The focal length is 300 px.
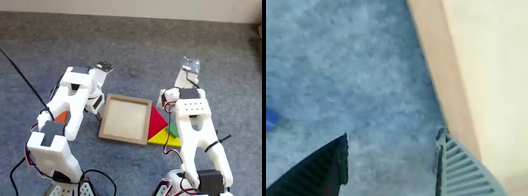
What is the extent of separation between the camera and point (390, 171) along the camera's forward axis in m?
0.142

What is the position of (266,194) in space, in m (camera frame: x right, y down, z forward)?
(-0.039, 0.029, 0.088)

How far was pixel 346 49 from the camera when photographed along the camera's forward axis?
0.359 feet

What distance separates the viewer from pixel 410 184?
0.148 metres

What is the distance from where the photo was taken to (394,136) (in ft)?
0.434

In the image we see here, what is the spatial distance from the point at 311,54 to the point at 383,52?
0.026m

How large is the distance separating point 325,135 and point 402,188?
1.91 inches

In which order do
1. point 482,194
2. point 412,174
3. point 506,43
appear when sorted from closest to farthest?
point 482,194 < point 506,43 < point 412,174

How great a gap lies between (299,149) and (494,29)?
9.1cm

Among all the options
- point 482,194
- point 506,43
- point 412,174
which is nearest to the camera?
point 482,194

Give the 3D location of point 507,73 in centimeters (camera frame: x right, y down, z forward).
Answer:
(4.2, -0.9, 12.1)

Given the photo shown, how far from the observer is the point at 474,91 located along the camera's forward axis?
12.3 centimetres

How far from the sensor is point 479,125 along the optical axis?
5.19 inches

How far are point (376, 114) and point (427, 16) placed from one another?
44mm

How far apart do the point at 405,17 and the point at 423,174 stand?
0.075 metres

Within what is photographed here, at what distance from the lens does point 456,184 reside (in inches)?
3.88

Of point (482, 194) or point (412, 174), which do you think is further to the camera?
point (412, 174)

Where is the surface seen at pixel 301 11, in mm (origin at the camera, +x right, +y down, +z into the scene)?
(-32, -29, 101)

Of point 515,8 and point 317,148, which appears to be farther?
point 317,148

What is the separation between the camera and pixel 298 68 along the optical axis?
4.36 inches

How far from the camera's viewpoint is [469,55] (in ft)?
0.377

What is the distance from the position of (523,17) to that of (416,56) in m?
0.038
